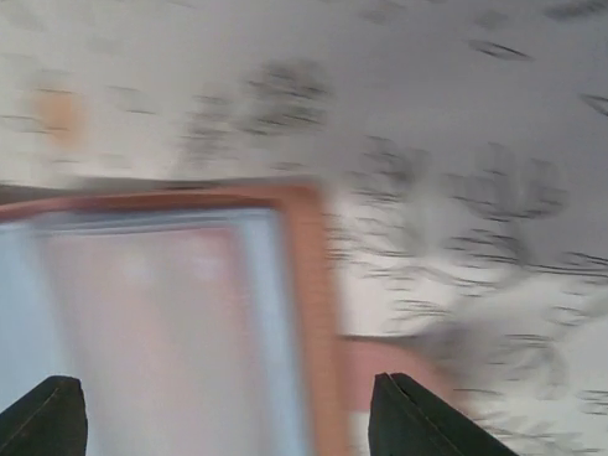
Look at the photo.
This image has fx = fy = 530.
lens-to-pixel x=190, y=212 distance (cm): 13.4
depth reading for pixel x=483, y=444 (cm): 7.0
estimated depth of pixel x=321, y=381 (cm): 14.4
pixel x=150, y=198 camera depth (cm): 13.5
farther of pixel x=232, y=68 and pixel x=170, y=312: pixel x=170, y=312
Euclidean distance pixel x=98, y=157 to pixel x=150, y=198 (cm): 1.8
